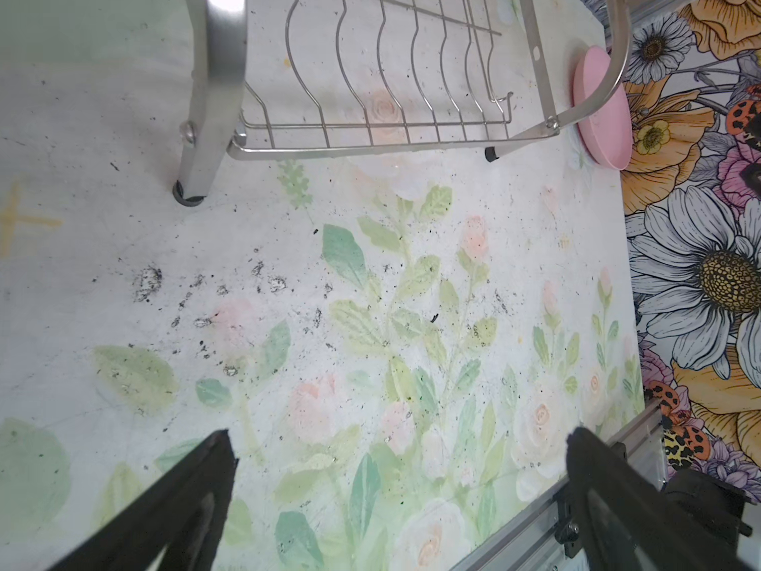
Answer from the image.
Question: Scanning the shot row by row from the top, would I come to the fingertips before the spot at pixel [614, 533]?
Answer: Yes

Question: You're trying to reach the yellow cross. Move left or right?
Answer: left

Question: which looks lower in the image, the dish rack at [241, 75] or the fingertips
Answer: The fingertips

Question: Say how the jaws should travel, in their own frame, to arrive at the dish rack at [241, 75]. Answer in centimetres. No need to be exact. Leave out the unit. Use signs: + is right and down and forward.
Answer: (-5, -9, 6)

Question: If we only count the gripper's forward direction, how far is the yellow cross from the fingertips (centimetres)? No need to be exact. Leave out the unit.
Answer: 9

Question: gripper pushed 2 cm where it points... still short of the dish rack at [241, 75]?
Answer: Yes

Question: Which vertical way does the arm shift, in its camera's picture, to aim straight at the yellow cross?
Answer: up

